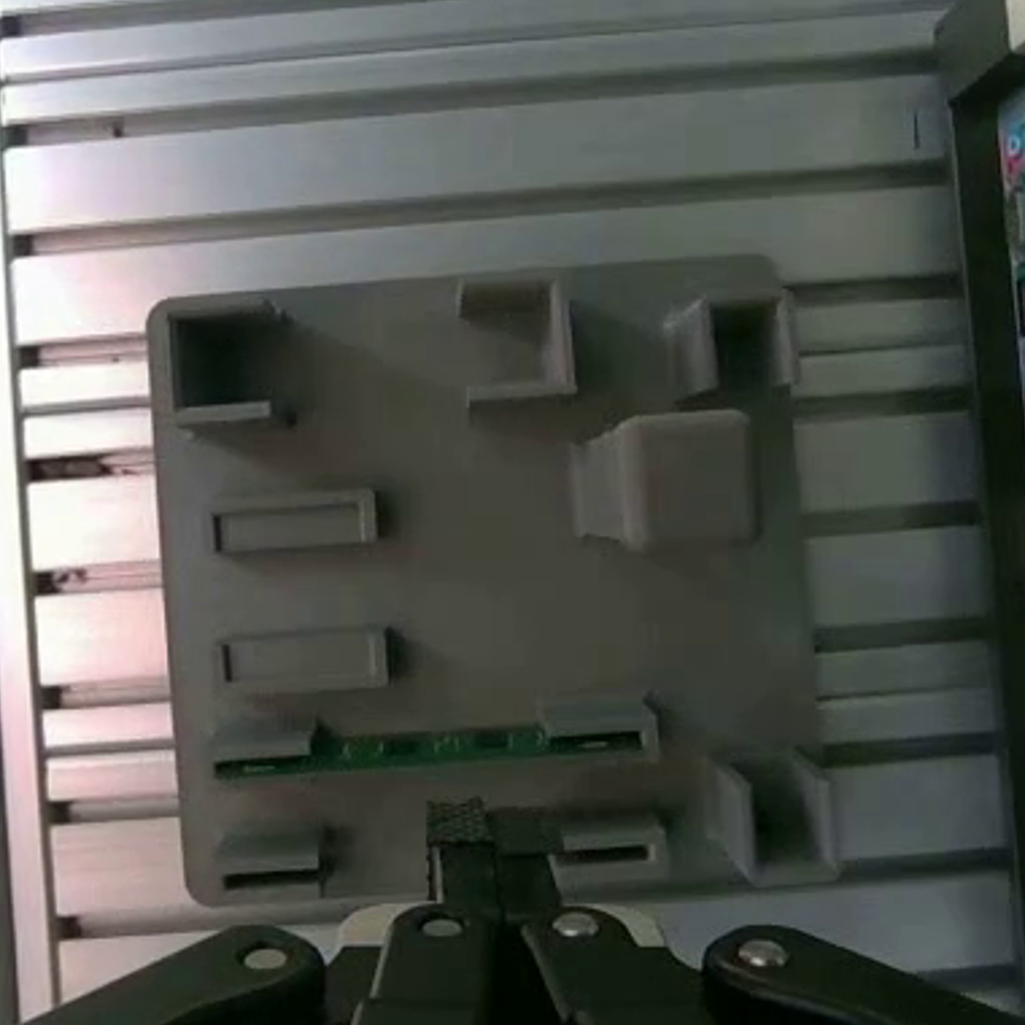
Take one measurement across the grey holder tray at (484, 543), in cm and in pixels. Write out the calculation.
True size ≈ 21.6 cm
Opposite edges: (168, 614), (803, 565)
Apparent size = √((803 − 168)² + (614 − 565)²) = 637 px
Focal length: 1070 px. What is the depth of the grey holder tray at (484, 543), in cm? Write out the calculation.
Distance = focal length × true size ÷ apparent size = 1070 × 21.6 ÷ 637 = 36.3 cm
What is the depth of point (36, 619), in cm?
37.4
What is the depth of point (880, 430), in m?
0.37
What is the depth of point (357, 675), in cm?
35.0
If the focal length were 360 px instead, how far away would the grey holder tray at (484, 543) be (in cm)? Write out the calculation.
Distance = focal length × true size ÷ apparent size = 360 × 21.6 ÷ 637 = 12.2 cm
